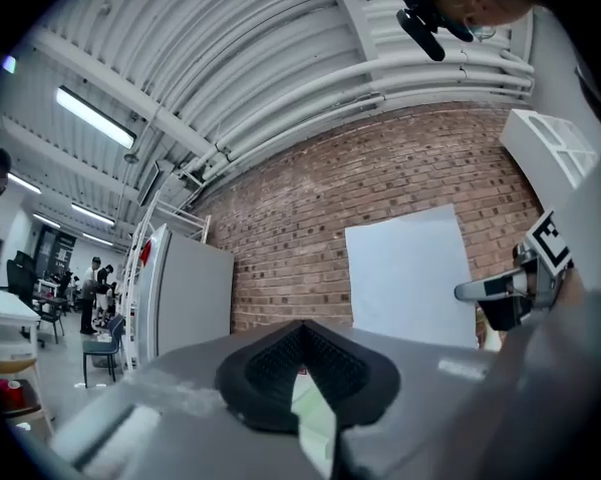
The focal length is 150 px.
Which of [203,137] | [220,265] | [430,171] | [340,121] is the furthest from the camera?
[203,137]

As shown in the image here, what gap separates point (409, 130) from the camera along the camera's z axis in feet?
2.659

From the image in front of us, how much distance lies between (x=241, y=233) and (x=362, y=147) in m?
1.174

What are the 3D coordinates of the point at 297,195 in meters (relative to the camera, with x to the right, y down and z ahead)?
(-0.021, -0.323, 1.080)

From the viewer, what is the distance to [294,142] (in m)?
1.326

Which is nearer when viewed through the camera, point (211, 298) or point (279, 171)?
point (211, 298)

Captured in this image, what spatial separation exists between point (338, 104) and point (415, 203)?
981 mm

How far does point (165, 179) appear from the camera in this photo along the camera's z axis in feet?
5.219

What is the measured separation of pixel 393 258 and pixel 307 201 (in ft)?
2.726

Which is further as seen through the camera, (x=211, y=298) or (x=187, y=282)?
(x=211, y=298)

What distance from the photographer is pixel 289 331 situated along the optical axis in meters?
0.087

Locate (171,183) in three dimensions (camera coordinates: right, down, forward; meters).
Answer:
(-1.774, -0.784, 1.629)

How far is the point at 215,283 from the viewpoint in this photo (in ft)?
2.934

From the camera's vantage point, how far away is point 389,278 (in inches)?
9.66

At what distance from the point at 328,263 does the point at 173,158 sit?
2.450 meters

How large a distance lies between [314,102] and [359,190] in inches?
32.98

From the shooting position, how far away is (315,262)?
85.2 cm

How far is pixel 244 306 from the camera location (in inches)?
38.93

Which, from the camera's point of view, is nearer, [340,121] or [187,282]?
[187,282]

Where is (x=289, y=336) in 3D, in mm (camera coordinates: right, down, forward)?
(-7, 60, 84)

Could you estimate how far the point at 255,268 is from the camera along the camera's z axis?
1.050m

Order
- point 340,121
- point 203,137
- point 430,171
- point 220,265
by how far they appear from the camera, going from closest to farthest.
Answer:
point 430,171, point 220,265, point 340,121, point 203,137

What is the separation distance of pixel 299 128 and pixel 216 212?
1253mm
